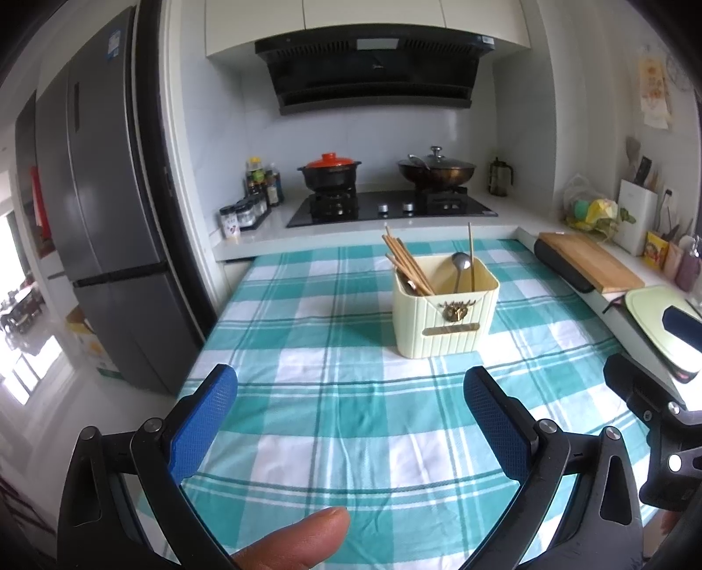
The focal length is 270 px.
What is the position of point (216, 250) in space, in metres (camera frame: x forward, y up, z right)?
(0.833, 0.135, -0.448)

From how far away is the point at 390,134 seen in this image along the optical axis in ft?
3.731

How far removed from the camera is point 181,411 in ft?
0.239

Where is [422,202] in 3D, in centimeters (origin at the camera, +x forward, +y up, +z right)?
(101.4, 35.1, 29.5)

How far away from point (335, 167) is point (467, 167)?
0.493 metres

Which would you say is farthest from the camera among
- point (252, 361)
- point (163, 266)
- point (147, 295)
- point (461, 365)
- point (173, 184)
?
point (147, 295)

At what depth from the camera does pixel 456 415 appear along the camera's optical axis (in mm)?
332

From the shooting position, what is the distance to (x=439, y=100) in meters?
0.963

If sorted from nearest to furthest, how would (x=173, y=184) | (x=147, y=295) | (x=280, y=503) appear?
(x=280, y=503) < (x=173, y=184) < (x=147, y=295)

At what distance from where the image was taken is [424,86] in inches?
35.72

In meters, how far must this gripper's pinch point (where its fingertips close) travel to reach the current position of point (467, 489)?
0.269

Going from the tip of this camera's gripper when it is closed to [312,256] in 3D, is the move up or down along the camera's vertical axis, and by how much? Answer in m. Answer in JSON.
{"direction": "up", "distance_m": 0.137}

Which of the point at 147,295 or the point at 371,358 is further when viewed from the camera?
the point at 147,295

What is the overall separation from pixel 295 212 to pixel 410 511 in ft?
3.314

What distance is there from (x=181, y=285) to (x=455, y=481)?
0.955 m

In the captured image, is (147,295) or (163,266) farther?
(147,295)

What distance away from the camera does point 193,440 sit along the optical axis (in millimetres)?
70

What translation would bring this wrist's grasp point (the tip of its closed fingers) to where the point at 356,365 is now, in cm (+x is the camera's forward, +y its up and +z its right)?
(30.5, -9.0, 1.3)

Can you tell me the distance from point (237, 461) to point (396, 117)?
4.520ft

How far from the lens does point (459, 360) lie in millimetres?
419

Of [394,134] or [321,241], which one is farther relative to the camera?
[394,134]

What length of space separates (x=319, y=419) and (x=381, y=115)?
1268mm

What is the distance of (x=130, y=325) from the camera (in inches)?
37.51

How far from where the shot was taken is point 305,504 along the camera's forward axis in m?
0.243

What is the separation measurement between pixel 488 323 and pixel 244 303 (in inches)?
20.98

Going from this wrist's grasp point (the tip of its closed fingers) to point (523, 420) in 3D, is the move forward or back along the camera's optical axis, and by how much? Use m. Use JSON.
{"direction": "back", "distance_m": 0.063}

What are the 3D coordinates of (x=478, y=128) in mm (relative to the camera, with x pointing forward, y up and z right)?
(1082, 821, 659)
